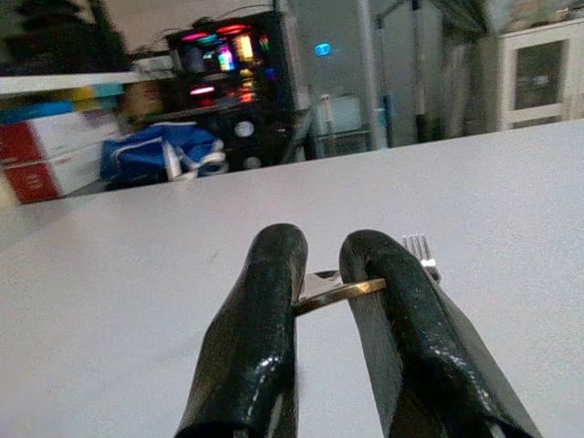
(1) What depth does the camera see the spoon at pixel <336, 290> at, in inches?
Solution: 2.9 inches
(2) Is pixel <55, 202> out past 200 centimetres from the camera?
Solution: no
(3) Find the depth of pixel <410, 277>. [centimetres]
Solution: 7.2 centimetres
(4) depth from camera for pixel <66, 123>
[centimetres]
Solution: 99.1 centimetres
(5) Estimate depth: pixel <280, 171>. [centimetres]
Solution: 77.5 centimetres
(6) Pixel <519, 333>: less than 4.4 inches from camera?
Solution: no
